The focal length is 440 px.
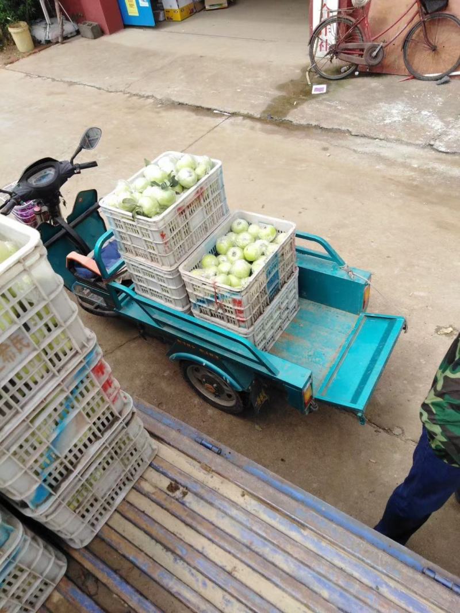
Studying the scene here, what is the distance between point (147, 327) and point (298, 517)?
1.69m

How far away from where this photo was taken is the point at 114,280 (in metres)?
3.28

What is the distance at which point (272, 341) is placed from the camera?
9.82ft

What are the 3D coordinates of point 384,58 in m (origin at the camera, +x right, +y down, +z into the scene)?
(2.32, -3.71, 6.52)

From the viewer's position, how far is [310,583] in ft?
6.44

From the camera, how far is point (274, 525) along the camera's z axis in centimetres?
215

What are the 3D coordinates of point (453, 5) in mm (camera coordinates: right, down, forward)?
(2929, -3950, 5723)

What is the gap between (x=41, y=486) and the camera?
1.80 meters

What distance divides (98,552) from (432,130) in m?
5.75

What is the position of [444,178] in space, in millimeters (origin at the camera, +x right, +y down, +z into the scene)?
(2371, -1419, 4832)

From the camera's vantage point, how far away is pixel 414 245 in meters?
4.18

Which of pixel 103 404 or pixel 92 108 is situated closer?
pixel 103 404

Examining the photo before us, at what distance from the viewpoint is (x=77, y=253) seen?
365 cm

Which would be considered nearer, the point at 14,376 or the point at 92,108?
the point at 14,376

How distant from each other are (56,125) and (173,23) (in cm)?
480

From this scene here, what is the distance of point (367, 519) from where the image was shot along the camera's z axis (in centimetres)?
261

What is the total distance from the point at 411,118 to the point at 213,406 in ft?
15.7

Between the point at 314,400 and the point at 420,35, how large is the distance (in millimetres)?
5913

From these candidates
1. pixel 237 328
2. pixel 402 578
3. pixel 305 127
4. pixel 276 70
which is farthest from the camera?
pixel 276 70

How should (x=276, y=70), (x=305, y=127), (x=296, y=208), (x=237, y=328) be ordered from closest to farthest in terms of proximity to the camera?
(x=237, y=328) → (x=296, y=208) → (x=305, y=127) → (x=276, y=70)

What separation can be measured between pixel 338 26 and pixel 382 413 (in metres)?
6.04

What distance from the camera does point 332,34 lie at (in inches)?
262

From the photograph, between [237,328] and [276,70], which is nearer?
[237,328]
